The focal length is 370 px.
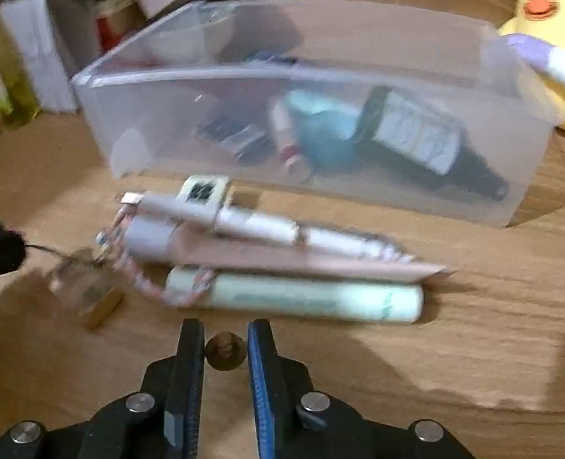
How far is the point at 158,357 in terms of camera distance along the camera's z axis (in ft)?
0.470

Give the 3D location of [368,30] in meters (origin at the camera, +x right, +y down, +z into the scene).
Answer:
(0.075, -0.160, 0.265)

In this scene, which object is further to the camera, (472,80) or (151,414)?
(472,80)

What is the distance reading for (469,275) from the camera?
0.164 metres

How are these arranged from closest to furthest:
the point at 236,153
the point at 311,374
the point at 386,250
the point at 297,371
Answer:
the point at 297,371 → the point at 311,374 → the point at 386,250 → the point at 236,153

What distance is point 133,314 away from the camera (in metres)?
0.159

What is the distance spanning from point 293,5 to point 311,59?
0.168 feet

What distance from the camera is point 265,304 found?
14.6 cm

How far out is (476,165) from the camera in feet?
0.536

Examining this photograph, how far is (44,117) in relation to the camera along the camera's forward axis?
329 mm

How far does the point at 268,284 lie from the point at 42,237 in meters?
0.155

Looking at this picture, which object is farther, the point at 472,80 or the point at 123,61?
the point at 472,80

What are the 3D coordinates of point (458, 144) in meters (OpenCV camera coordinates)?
(0.084, -0.040, 0.158)

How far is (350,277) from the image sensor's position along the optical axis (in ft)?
0.488

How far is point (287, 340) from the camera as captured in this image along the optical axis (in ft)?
0.485

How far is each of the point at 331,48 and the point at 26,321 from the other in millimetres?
299

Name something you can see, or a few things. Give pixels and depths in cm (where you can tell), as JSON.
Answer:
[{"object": "clear bin", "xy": [492, 152]}, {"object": "coin", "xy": [225, 350], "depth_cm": 11.5}]

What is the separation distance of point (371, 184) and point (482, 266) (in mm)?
73
